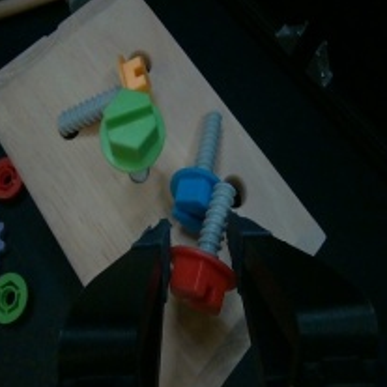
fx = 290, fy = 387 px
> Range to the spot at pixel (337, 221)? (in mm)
about 290 mm
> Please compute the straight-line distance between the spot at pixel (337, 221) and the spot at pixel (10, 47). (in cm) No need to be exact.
about 38 cm
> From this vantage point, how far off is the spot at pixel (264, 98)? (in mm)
about 319 mm
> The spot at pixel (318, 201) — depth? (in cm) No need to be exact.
about 29 cm
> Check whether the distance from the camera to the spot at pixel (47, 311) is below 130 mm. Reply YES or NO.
NO
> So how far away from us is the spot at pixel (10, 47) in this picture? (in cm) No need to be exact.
about 32 cm
